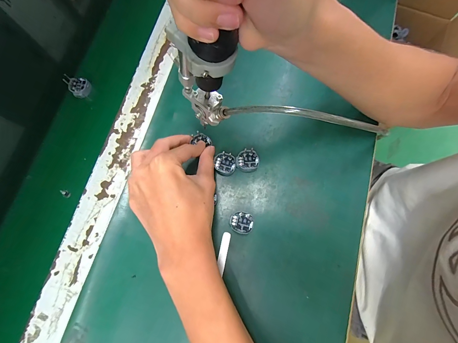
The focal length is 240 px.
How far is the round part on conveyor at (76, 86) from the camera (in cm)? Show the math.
Opposite edges: (62, 79), (91, 85)
Physical size ≈ 4.3 cm
Apparent size = √((91 - 62)² + (85 - 79)²) = 30 px
Distance from the camera = focal length × physical size / apparent size = 240 × 4.3 / 30 = 34.4 cm
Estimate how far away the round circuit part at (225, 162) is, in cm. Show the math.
Opposite edges: (224, 151), (224, 176)
Physical size ≈ 3.1 cm
Apparent size = 176 - 151 = 25 px
Distance from the camera = focal length × physical size / apparent size = 240 × 3.1 / 25 = 29.8 cm
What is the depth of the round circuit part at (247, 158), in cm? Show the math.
Opposite edges: (246, 148), (246, 172)
Physical size ≈ 3.1 cm
Apparent size = 172 - 148 = 24 px
Distance from the camera = focal length × physical size / apparent size = 240 × 3.1 / 24 = 31.0 cm
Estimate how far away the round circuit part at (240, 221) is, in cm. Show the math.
Opposite edges: (230, 222), (253, 222)
Physical size ≈ 2.8 cm
Apparent size = 253 - 230 = 23 px
Distance from the camera = focal length × physical size / apparent size = 240 × 2.8 / 23 = 29.2 cm
